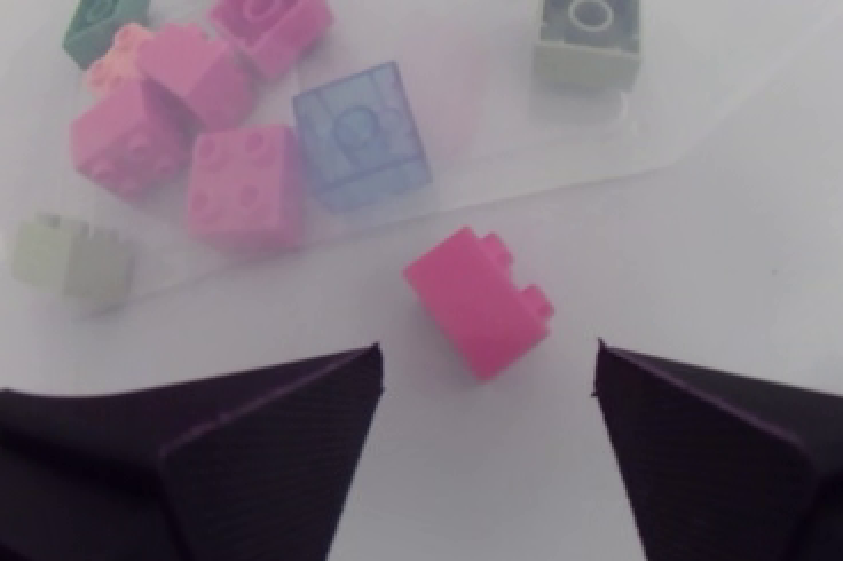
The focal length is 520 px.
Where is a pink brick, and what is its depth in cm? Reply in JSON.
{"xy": [479, 303], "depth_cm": 11.2}
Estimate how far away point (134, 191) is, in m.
0.143
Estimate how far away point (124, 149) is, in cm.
12.8
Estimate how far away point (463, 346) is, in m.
0.110
